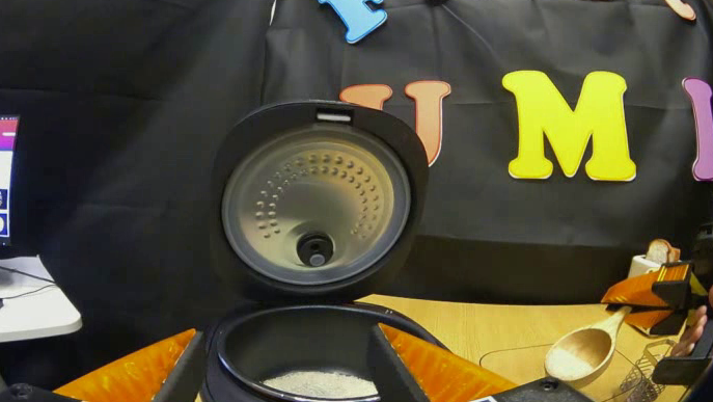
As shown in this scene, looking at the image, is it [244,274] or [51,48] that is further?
[51,48]

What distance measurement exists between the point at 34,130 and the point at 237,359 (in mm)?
806

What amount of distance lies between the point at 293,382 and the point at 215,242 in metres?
0.201

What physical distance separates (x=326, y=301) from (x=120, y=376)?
30.6 cm

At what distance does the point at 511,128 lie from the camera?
2.359 feet

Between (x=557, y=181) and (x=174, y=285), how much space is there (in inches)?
42.31

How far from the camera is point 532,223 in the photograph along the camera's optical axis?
699 mm

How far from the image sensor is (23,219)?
20.92 inches

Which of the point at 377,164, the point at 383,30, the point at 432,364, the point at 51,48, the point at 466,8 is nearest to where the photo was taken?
the point at 432,364

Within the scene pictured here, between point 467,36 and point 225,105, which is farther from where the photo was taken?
point 225,105

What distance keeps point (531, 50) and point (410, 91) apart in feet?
1.186

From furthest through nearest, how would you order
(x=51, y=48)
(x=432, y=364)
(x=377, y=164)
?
1. (x=51, y=48)
2. (x=377, y=164)
3. (x=432, y=364)

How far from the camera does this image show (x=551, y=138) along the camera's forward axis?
66.9 centimetres

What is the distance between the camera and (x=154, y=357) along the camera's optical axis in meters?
0.099

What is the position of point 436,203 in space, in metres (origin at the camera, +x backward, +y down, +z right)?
(-0.798, 0.006, 0.198)

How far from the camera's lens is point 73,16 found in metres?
0.497

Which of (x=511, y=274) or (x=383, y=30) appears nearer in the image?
(x=511, y=274)

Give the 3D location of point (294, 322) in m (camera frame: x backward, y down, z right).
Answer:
(-0.344, 0.155, -0.065)

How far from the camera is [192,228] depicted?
871 mm

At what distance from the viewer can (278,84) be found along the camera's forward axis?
979mm

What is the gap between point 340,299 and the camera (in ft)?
1.261

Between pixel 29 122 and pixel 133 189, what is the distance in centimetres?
37.2

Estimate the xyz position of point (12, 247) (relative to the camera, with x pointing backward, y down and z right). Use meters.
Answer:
(-0.520, 0.156, -0.907)
